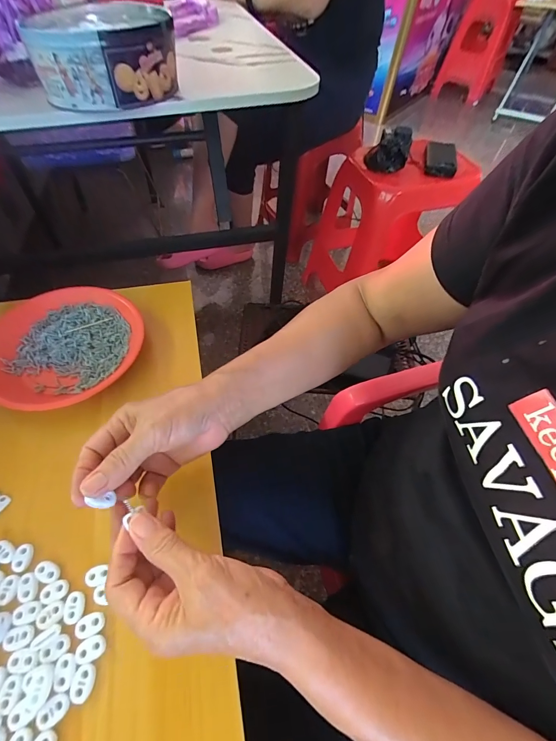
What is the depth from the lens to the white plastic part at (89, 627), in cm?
26.4
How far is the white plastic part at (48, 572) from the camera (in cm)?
28.6
